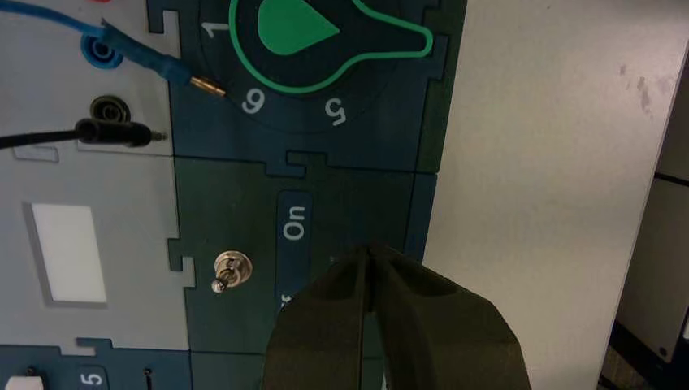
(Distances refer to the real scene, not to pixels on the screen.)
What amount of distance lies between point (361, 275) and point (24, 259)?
6.16 inches

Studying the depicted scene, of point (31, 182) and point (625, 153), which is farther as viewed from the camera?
point (625, 153)

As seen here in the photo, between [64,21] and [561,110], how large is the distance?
0.266 m

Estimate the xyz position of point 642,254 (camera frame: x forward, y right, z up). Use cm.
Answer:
(41.5, 35.5, -7.0)

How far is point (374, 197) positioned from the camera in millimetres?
153

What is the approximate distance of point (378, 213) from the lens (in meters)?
0.156

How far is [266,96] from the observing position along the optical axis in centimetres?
13.7

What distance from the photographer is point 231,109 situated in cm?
13.8

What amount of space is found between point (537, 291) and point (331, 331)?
0.264 m

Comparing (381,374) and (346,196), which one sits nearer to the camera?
(346,196)

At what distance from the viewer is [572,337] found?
0.298 meters

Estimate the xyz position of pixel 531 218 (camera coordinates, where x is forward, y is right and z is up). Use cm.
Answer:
(25.9, 13.8, -1.7)

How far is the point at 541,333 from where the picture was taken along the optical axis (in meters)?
0.295

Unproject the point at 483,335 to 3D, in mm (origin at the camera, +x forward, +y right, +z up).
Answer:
(71, 28, -28)

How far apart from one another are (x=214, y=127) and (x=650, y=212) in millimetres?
473

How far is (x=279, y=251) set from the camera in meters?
0.160

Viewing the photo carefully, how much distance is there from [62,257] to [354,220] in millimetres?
132

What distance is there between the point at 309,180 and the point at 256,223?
30mm

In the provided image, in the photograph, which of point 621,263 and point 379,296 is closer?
point 379,296

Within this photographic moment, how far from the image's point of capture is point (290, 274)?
16.4 cm

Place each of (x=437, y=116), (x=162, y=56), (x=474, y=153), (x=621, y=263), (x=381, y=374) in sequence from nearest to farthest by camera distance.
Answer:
1. (x=162, y=56)
2. (x=437, y=116)
3. (x=381, y=374)
4. (x=474, y=153)
5. (x=621, y=263)

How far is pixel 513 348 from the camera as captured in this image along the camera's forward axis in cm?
7.0

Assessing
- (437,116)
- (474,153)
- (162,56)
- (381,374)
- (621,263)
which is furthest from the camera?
(621,263)
